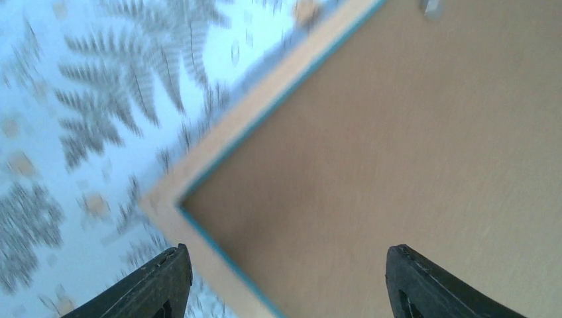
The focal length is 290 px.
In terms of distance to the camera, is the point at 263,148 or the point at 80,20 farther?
the point at 80,20

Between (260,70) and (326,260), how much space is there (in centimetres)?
12.2

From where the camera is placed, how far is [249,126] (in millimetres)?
177

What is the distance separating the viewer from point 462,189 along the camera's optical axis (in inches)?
6.47

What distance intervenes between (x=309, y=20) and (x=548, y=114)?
156 mm

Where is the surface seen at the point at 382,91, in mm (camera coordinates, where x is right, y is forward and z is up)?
(62, 177, 41)

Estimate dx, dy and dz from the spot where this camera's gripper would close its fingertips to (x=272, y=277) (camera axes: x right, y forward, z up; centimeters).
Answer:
(-0.8, 6.7, -3.3)

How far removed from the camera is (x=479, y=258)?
15.8 centimetres

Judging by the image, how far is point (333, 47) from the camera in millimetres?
183

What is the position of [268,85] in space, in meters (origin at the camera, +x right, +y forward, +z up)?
(-0.008, 0.181, 0.046)

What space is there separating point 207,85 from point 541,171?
0.206 meters

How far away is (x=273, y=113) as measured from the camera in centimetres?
17.8

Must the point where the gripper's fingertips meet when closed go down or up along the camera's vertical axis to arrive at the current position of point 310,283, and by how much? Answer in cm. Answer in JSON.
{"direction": "down", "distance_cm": 3.6}

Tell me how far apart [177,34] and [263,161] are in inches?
4.13

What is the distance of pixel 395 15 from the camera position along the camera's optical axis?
7.27 inches

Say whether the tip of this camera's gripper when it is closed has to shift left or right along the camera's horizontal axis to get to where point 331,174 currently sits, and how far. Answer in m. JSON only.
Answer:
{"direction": "right", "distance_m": 0.027}

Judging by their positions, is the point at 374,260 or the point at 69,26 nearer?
the point at 374,260

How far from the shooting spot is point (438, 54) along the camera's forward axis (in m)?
0.179

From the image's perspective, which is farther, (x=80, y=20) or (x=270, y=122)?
(x=80, y=20)

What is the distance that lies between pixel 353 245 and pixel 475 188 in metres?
0.078

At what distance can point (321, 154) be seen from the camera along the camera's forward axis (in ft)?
0.565

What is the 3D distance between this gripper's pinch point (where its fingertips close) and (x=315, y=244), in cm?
7.2

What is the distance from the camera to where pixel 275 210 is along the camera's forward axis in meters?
0.168

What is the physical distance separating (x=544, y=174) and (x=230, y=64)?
7.82 inches

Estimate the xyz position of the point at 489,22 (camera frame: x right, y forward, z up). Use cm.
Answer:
(13.2, 18.0, 8.6)
